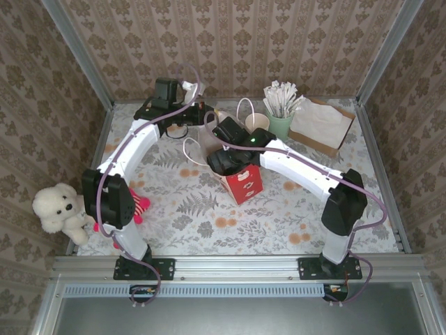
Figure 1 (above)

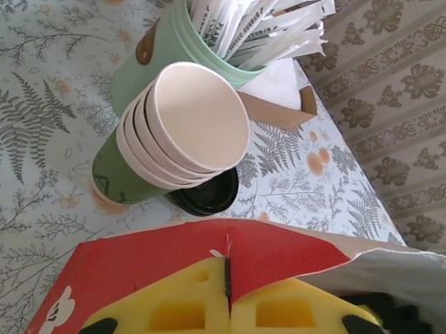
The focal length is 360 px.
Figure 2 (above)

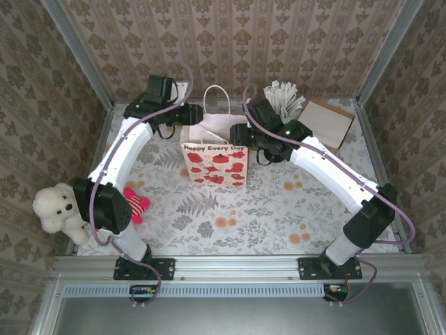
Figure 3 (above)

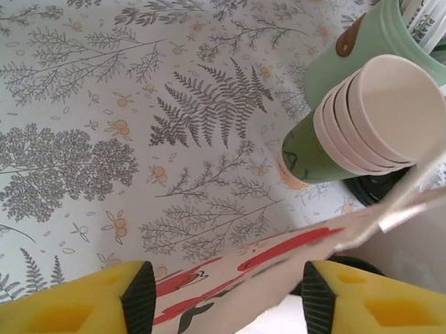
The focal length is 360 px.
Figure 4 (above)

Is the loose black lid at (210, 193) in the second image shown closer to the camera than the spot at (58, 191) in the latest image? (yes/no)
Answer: No
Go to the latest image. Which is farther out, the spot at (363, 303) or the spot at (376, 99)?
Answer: The spot at (376, 99)
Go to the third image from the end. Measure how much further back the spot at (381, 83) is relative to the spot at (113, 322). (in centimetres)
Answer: 62.4 centimetres
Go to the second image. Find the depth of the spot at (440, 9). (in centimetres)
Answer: 58.2 centimetres
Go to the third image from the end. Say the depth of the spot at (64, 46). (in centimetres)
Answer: 38.6 centimetres
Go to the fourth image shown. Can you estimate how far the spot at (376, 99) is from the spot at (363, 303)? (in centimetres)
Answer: 23.2 centimetres
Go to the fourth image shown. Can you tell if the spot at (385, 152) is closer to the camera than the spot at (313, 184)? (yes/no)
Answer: Yes
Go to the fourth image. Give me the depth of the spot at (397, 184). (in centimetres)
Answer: 41.3 centimetres
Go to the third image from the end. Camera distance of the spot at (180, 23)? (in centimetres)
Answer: 29.7 centimetres
